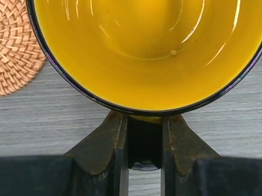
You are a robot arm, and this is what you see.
Estimate the camera's range to point (79, 15). Report lengths in centimeters. Round it. Use a full sentence.
From where the picture was taken, point (79, 15) is about 12 cm away.
Given 25 cm, is point (52, 56) nearer the camera than that? (yes/no)
Yes.
i need the depth for point (14, 9)
Report lengths in centimeters. Round it. Use a full sentence.
The z-distance from the camera to point (14, 9) is 21 cm.
Estimate the camera's range to point (143, 22). Report lengths in centimeters. Round it. Use a full sentence.
The estimated depth of point (143, 22) from the camera is 13 cm.
Depth reading at point (72, 73) (centimeters)? Round it. Use a full sentence.
The z-distance from the camera to point (72, 73) is 11 cm.
